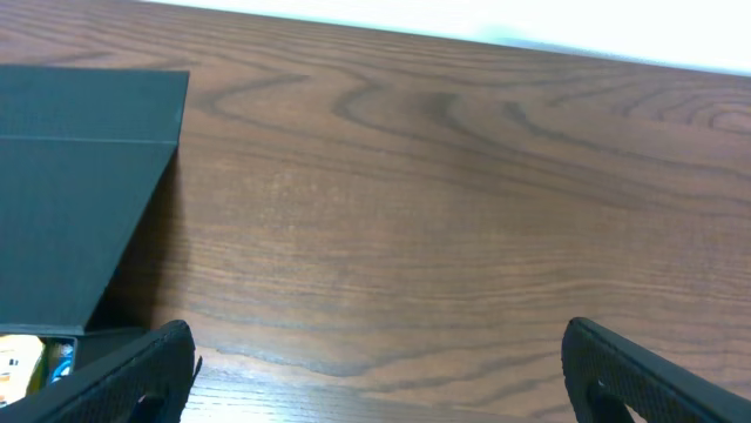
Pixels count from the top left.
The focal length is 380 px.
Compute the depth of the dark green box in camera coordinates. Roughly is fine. about 0.35 m
